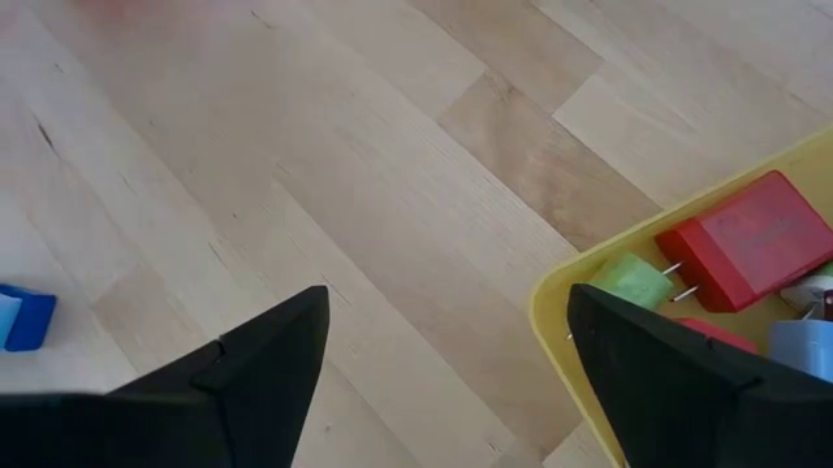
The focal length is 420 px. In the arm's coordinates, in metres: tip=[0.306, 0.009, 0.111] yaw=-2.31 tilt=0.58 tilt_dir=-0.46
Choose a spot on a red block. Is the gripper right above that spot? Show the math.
Red block: pixel (743, 241)
Spot straight below the gripper: (477, 312)
Error right in the picture: about 0.121 m
Error up in the picture: about 0.031 m
Picture right, in the arm's axes = (cos(yaw), sin(yaw)) = (cos(-2.31), sin(-2.31)) = (-0.674, -0.739)
Picture up, in the arm's axes = (-sin(yaw), cos(yaw)) = (0.739, -0.674)
Move = error right * picture right + error up * picture up = 0.121 * (-0.674, -0.739) + 0.031 * (0.739, -0.674) = (-0.059, -0.110) m
Goal = tip + move = (0.306, 0.009) + (-0.059, -0.110) = (0.247, -0.101) m
Distance to move = sqrt((-0.059)^2 + (-0.110)^2) = 0.125 m
Lined up (within 0.02 m)? 0.125 >= 0.02, so no
